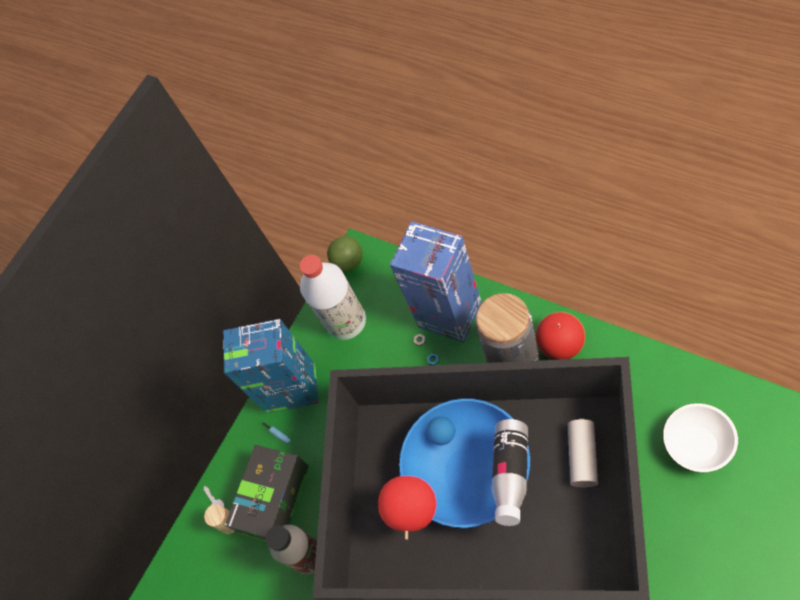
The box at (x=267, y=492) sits 1.21 m from the camera.
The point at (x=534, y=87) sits 2.40 m from the camera.
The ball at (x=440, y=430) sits 1.19 m from the camera.
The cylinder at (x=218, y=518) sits 1.21 m from the camera.
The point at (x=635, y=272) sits 2.10 m from the camera.
